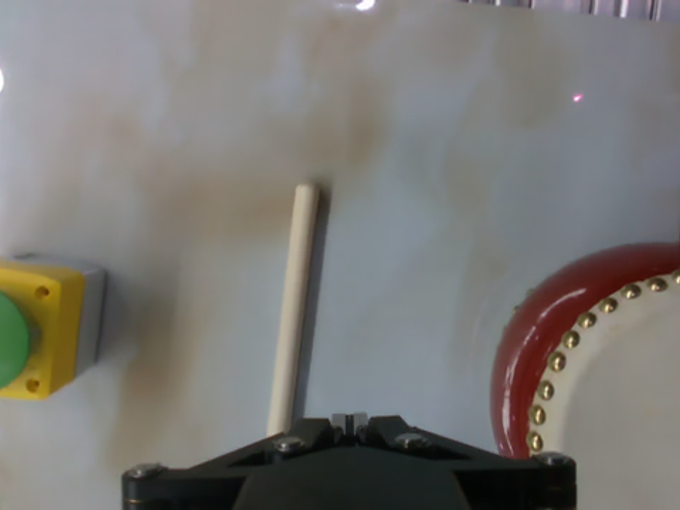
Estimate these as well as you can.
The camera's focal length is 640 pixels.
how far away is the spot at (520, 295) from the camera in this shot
42.6 cm
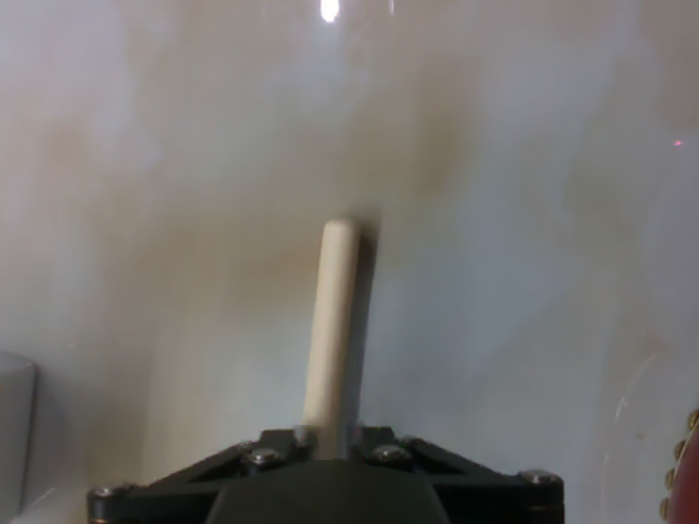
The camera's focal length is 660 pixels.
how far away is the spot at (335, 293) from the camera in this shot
26.8 cm
